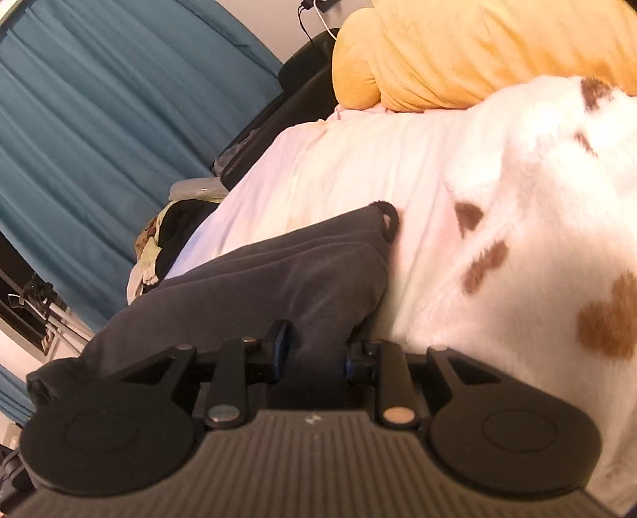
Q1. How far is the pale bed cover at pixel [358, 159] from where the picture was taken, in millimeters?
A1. 290 mm

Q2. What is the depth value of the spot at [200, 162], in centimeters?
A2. 137.3 cm

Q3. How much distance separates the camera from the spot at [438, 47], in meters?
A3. 0.268 m

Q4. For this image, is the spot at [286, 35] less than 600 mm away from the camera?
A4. no

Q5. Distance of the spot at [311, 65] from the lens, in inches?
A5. 41.7 in

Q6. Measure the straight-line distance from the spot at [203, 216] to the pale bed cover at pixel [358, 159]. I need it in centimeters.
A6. 90.8 cm

